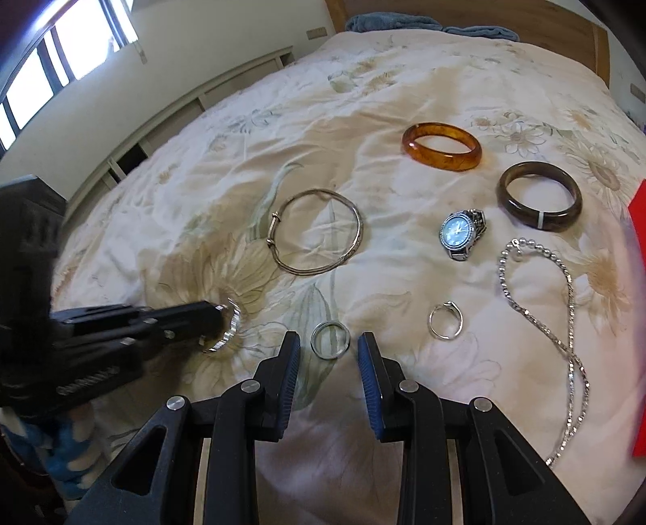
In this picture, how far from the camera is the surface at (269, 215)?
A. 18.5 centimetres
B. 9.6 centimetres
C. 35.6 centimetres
A.
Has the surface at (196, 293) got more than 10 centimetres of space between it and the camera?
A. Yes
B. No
A.
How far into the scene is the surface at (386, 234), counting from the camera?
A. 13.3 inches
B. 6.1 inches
B.
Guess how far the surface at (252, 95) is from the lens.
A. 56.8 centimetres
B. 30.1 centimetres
A.
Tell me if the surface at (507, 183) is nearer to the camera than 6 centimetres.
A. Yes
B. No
B.
